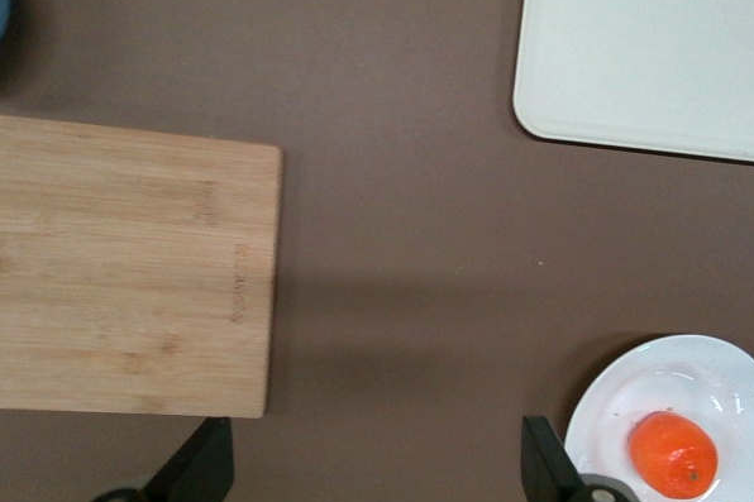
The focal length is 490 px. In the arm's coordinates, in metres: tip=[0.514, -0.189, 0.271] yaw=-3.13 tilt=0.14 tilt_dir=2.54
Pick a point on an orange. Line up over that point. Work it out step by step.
Orange: at (673, 454)
Going straight down, the gripper lands at: (361, 260)
Gap right in the picture ≈ 0.278 m
Gap up in the picture ≈ -0.184 m
Picture right, in the arm's axes = (cos(yaw), sin(yaw)) = (cos(-3.13), sin(-3.13)) = (-1.000, -0.012)
Picture up, in the arm's axes = (-sin(yaw), cos(yaw)) = (0.012, -1.000)
Move = gap right * picture right + gap up * picture up = 0.278 * (-1.000, -0.012) + (-0.184) * (0.012, -1.000) = (-0.280, 0.181) m
Target = tip + move = (0.514, -0.189) + (-0.280, 0.181) = (0.234, -0.008) m
Distance to move = sqrt((-0.280)^2 + 0.181^2) = 0.333 m
Already lined up (within 0.02 m)? 0.333 >= 0.02, so no
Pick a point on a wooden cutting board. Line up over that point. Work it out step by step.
Wooden cutting board: at (139, 233)
Going straight down, the gripper lands at: (361, 260)
Gap right in the picture ≈ -0.179 m
Gap up in the picture ≈ 0.034 m
Picture right, in the arm's axes = (cos(yaw), sin(yaw)) = (cos(-3.13), sin(-3.13)) = (-1.000, -0.012)
Picture up, in the arm's axes = (-sin(yaw), cos(yaw)) = (0.012, -1.000)
Move = gap right * picture right + gap up * picture up = -0.179 * (-1.000, -0.012) + 0.034 * (0.012, -1.000) = (0.179, -0.032) m
Target = tip + move = (0.514, -0.189) + (0.179, -0.032) = (0.693, -0.221) m
Distance to move = sqrt(0.179^2 + (-0.032)^2) = 0.182 m
Already lined up (within 0.02 m)? 0.182 >= 0.02, so no
